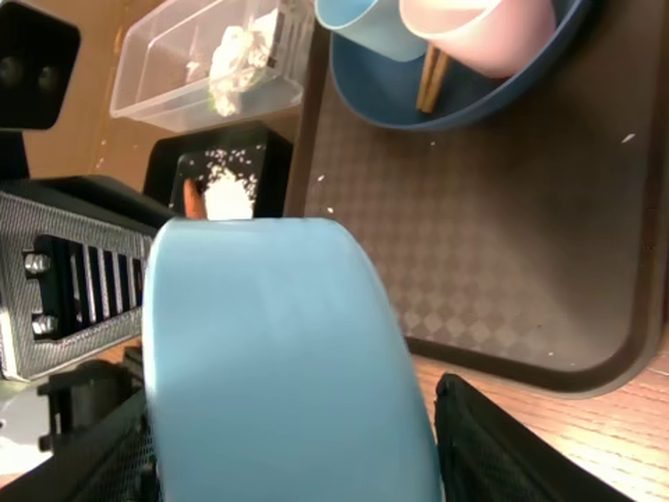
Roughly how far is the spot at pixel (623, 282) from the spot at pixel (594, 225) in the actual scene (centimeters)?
3.6
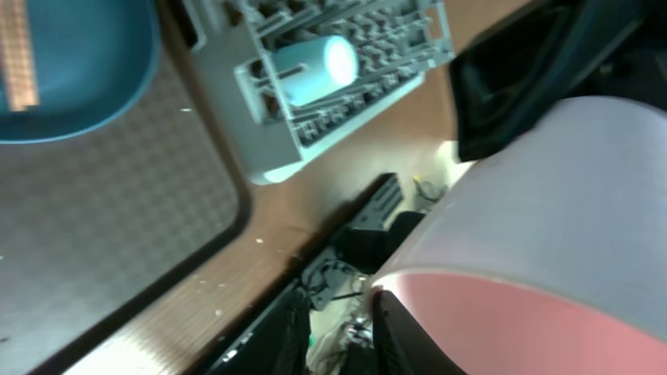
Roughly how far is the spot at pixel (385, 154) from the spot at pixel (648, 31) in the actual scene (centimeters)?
53.2
